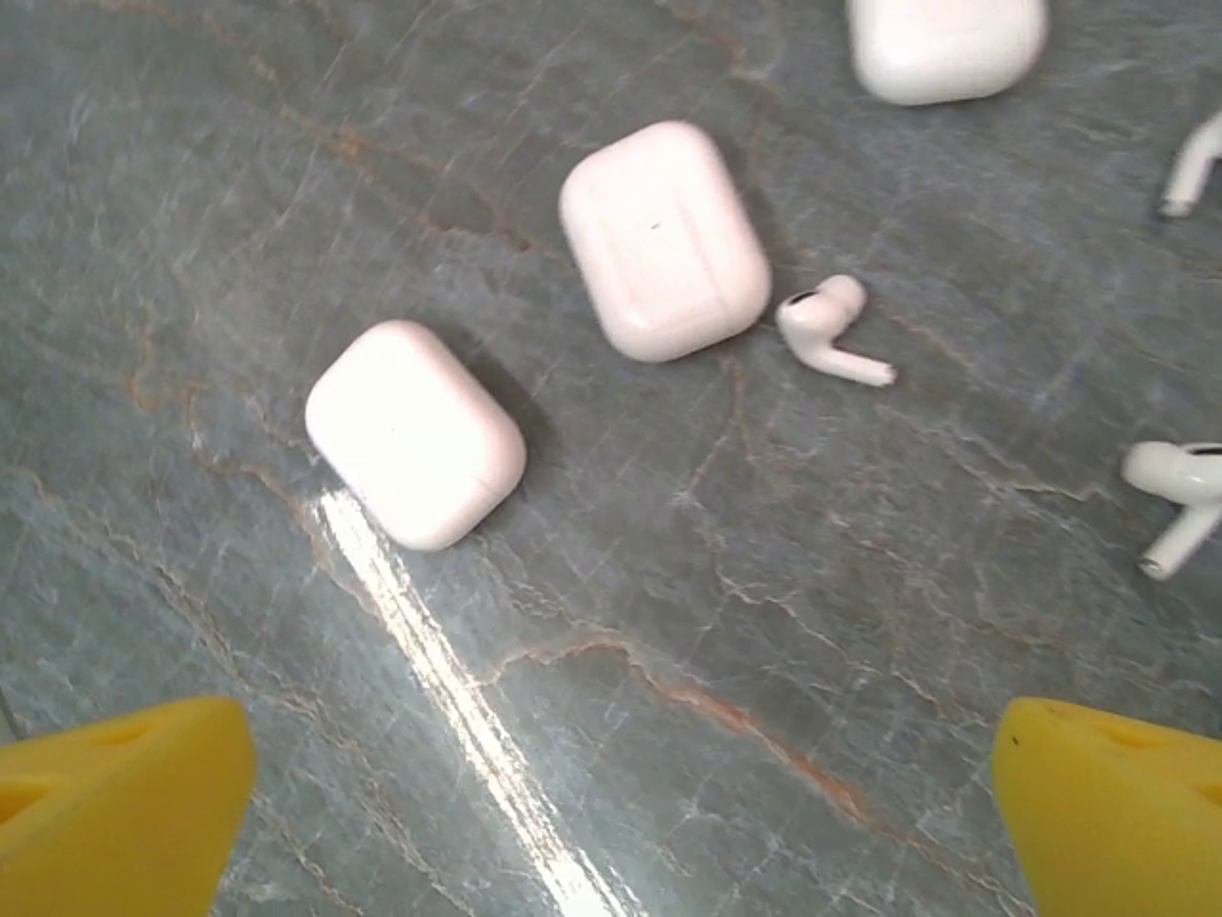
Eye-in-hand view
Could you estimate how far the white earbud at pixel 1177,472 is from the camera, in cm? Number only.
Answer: 16.7
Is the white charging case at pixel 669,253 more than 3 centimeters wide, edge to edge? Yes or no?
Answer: Yes.
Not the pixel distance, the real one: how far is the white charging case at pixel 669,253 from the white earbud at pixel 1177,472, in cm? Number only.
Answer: 12.7
